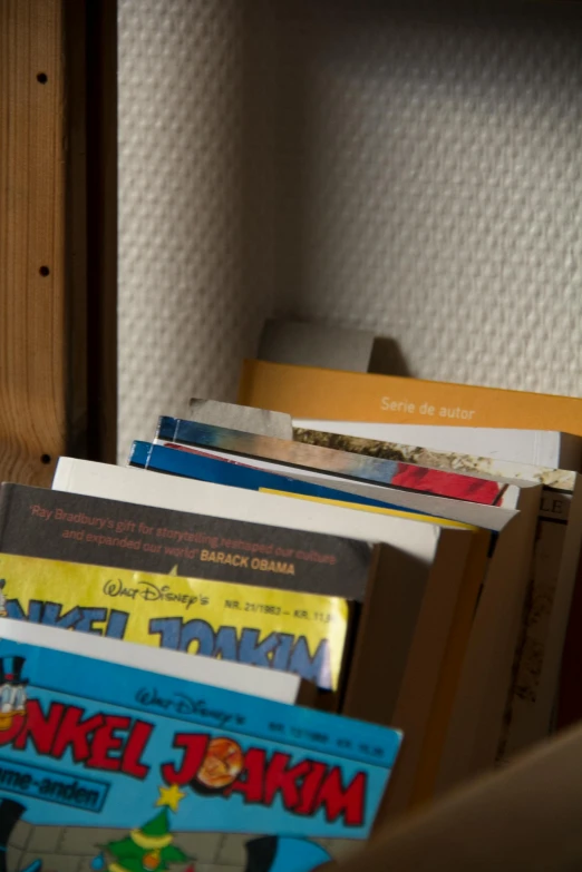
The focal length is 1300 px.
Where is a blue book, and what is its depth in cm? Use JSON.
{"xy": [239, 474], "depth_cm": 49.0}
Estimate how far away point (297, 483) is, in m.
0.482
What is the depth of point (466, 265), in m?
0.640
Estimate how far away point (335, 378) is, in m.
0.635
